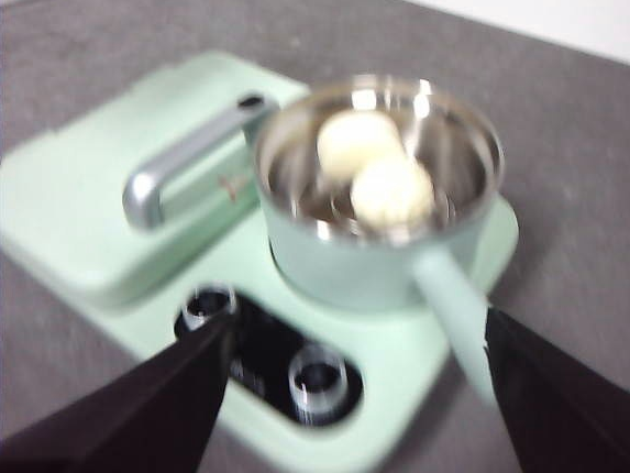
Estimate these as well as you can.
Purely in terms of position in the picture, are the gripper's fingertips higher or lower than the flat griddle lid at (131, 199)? lower
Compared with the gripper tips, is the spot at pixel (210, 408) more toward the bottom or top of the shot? bottom
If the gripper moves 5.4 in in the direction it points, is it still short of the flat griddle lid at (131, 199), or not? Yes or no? yes
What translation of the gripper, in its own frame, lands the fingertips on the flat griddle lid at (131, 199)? left 5.6 in, down 1.4 in, forward 7.4 in
